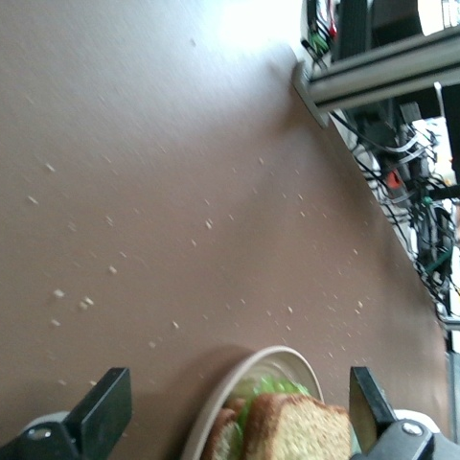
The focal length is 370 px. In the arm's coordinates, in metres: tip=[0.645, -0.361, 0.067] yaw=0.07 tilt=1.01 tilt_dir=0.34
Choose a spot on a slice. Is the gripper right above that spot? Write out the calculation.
Slice: at (290, 426)
Going straight down, the gripper lands at: (133, 358)
Offset right in the image ≈ 0.055 m
Offset up in the image ≈ -0.040 m
Image right, in the arm's axes = (cos(yaw), sin(yaw)) = (cos(0.07), sin(0.07)) = (0.998, 0.070)
Image up, in the arm's axes = (-sin(yaw), cos(yaw)) = (-0.070, 0.998)
Move = offset right × image right + offset up × image up = 0.055 × (0.998, 0.070) + (-0.040) × (-0.070, 0.998) = (0.058, -0.036) m
Target = tip + move = (0.645, -0.361) + (0.058, -0.036) = (0.703, -0.397) m
Length of the move = √(0.058² + (-0.036)²) = 0.068 m
Lined up (within 0.02 m)? 0.068 ≥ 0.02, so no
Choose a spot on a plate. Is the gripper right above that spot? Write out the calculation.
Plate: at (277, 361)
Going straight down, the gripper lands at: (133, 358)
Offset right in the image ≈ 0.127 m
Offset up in the image ≈ -0.021 m
Image right, in the arm's axes = (cos(yaw), sin(yaw)) = (cos(0.07), sin(0.07)) = (0.998, 0.070)
Image up, in the arm's axes = (-sin(yaw), cos(yaw)) = (-0.070, 0.998)
Move = offset right × image right + offset up × image up = 0.127 × (0.998, 0.070) + (-0.021) × (-0.070, 0.998) = (0.128, -0.012) m
Target = tip + move = (0.645, -0.361) + (0.128, -0.012) = (0.773, -0.373) m
Length of the move = √(0.128² + (-0.012)²) = 0.129 m
Lined up (within 0.02 m)? 0.129 ≥ 0.02, so no
